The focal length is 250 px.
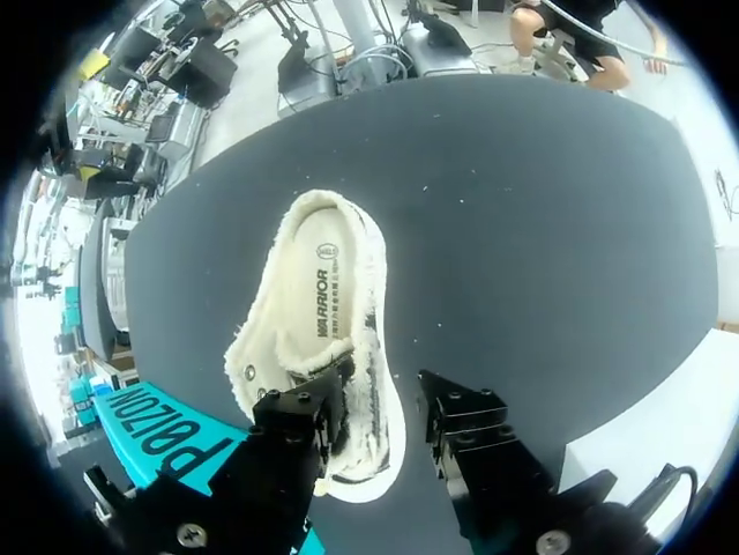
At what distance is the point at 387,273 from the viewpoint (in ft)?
0.636

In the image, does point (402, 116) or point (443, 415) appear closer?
point (443, 415)

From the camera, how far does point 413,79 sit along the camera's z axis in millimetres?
185

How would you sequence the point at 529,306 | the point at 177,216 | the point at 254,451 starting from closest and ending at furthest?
the point at 254,451
the point at 529,306
the point at 177,216

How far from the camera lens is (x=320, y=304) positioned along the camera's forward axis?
0.487ft

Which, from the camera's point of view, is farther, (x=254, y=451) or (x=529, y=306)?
(x=529, y=306)

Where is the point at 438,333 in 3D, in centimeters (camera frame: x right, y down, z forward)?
(4.7, 3.8, 18.6)

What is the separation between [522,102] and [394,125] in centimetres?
13.9

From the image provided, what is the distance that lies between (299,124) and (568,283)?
1.000ft

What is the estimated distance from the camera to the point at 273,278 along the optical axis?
0.144m

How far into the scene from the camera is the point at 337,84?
67.0cm

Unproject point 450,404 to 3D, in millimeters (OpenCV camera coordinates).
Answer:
(27, 44, 79)

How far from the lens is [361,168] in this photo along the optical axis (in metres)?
0.197

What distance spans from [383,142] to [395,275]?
12.0cm

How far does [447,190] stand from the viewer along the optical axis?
18.2 cm

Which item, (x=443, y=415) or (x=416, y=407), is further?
(x=416, y=407)

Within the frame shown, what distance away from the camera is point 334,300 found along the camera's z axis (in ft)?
0.488

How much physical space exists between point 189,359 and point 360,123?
1.186 feet

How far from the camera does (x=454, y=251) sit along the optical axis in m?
0.182

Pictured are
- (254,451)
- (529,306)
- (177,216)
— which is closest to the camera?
(254,451)

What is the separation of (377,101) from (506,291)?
8.49 inches

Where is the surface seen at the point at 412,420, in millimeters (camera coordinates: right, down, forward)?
(30, 119, 190)

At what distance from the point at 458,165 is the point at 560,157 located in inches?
4.21
